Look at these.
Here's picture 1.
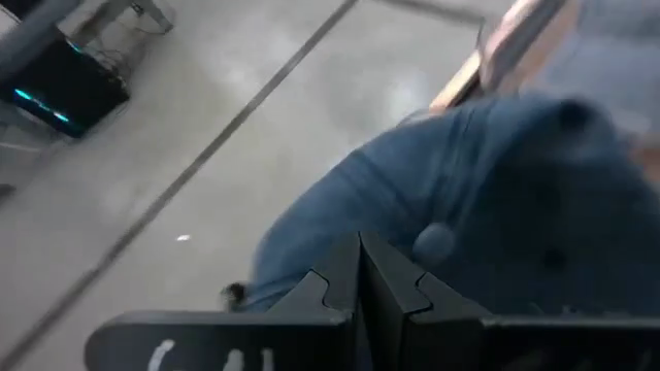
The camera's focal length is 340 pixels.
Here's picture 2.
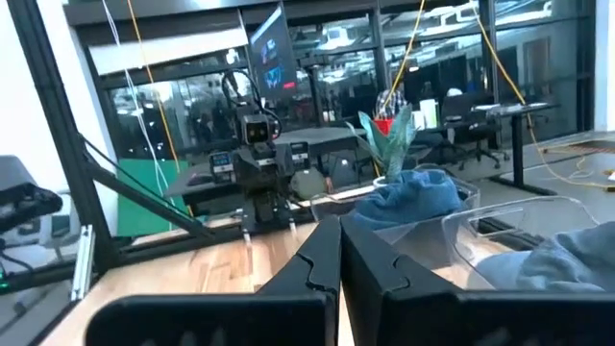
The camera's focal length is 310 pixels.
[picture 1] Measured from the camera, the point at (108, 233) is 1.74 m away.
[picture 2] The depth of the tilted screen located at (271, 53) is 1.43 m.
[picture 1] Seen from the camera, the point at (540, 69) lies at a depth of 0.31 m.
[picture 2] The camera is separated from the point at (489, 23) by 3.82 m.
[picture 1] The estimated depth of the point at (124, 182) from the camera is 1.88 m.
